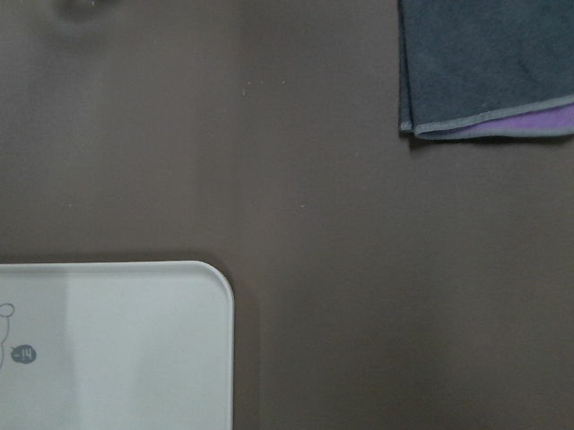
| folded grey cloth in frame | 1 |
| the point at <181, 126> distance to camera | 35.9 cm |
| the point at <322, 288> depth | 30.6 cm |
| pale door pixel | not found |
